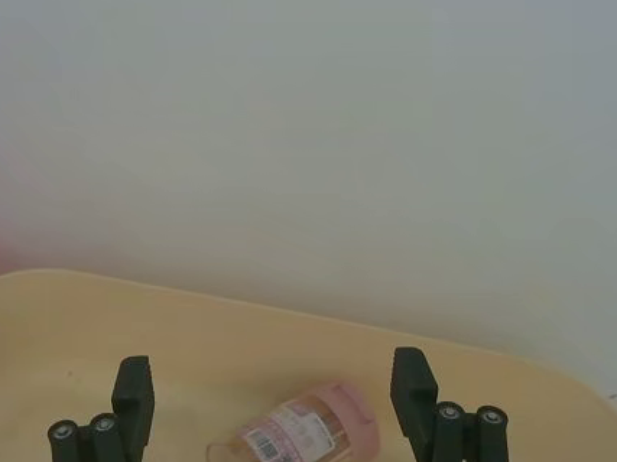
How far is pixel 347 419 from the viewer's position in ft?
0.975

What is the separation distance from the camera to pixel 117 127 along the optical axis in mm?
296

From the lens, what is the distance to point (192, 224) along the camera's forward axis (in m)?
0.325

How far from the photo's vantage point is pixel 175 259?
1.116 ft

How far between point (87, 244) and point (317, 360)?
159 mm

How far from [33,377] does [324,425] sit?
17.2 centimetres

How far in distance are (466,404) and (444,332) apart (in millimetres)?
45

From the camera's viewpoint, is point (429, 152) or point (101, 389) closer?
point (429, 152)

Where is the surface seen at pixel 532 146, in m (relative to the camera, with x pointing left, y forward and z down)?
(-0.102, 0.275, -0.039)

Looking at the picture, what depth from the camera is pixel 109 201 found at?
324 mm

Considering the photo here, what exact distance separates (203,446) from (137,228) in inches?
5.19

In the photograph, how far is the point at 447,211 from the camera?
299mm

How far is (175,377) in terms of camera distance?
324 millimetres

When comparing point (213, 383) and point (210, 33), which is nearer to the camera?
point (210, 33)

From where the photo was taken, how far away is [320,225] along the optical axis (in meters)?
0.314

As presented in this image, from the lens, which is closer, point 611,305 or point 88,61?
point 88,61

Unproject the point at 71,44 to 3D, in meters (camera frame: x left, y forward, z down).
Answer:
(0.117, 0.274, -0.093)
